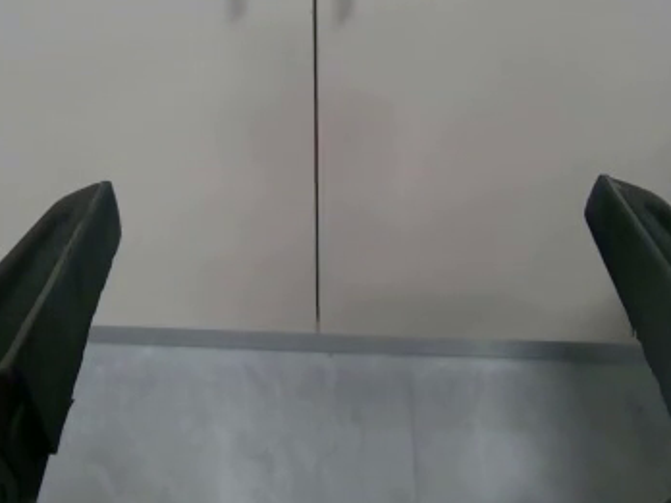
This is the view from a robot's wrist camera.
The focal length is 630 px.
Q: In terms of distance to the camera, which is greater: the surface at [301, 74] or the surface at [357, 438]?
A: the surface at [357, 438]
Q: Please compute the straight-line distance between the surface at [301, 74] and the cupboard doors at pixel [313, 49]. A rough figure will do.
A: 2 centimeters
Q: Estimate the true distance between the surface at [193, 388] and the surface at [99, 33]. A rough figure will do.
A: 49 centimeters
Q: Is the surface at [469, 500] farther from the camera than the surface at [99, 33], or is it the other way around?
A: the surface at [469, 500]
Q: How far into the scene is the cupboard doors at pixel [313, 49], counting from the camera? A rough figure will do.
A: 47 centimeters
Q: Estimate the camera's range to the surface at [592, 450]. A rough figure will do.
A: 75 centimeters
